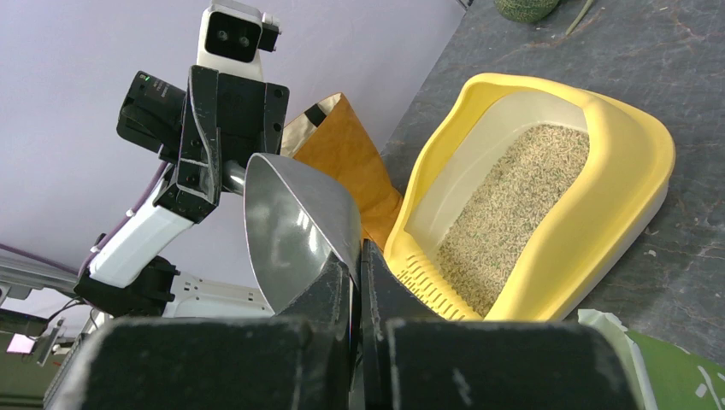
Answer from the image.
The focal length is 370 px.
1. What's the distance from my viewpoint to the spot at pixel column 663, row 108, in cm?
about 44.2 cm
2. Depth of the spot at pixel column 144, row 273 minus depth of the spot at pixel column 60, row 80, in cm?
about -11.9 cm
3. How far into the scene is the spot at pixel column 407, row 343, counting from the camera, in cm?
about 3.3 cm
